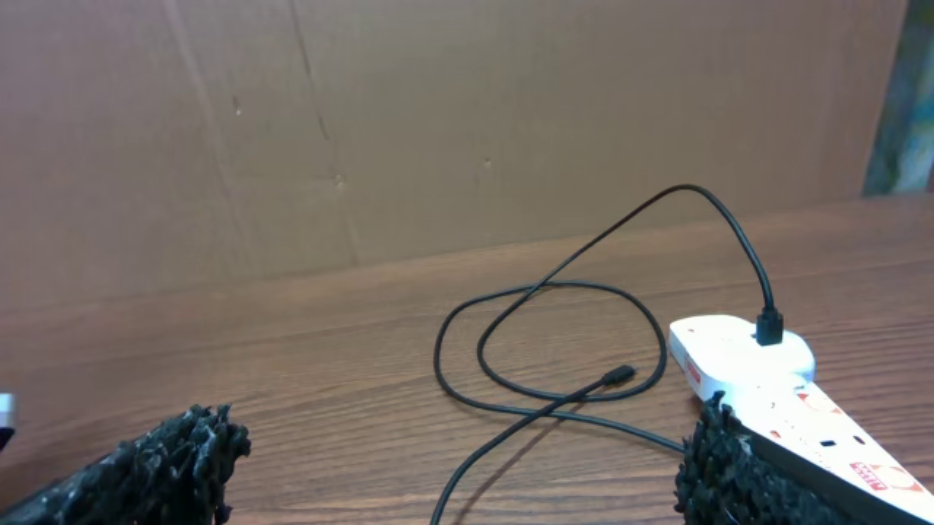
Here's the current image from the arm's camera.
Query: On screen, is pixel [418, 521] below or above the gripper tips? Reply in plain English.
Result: In the picture, pixel [418, 521] is below the gripper tips.
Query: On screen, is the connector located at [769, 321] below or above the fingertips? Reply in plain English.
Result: The connector located at [769, 321] appears above the fingertips in the frame.
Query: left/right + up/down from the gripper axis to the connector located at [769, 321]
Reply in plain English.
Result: The sideways and vertical offset from the gripper's axis to the connector located at [769, 321] is 183 mm to the right and 79 mm down.
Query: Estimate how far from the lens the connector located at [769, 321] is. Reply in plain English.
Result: The camera's distance to the connector located at [769, 321] comes out to 281 mm.
